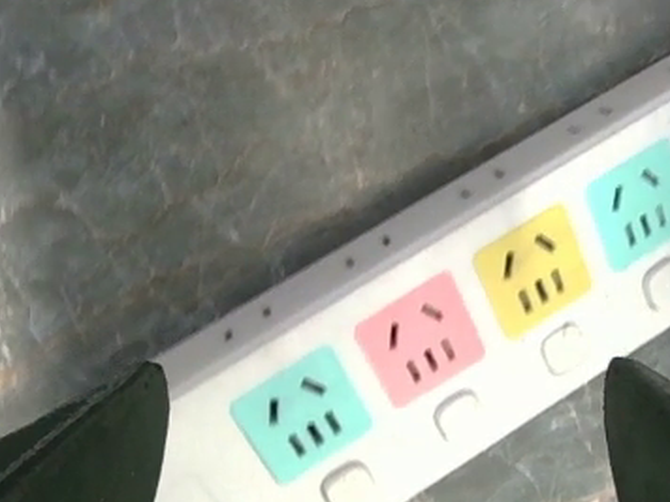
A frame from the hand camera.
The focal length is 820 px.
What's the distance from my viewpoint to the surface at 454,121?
That's 10.3 in.
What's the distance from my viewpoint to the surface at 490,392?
That's 10.1 in.
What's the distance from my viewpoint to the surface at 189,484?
That's 9.2 in.
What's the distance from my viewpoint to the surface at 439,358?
That's 9.8 in.
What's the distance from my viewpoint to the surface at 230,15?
That's 9.2 in.
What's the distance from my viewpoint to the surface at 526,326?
That's 10.0 in.
